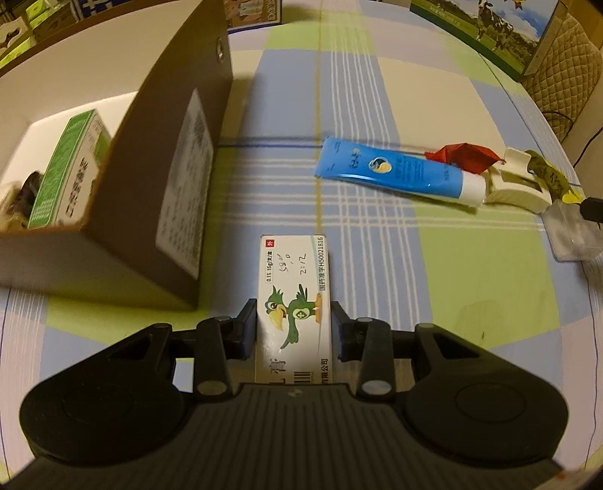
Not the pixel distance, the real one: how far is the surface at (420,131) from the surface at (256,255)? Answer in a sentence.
I'd say 0.188 m.
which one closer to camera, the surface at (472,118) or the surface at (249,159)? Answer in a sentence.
The closer one is the surface at (249,159).
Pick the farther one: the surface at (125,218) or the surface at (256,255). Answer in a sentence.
It would be the surface at (256,255).
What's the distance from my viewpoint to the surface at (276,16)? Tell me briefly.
0.299 m from the camera.
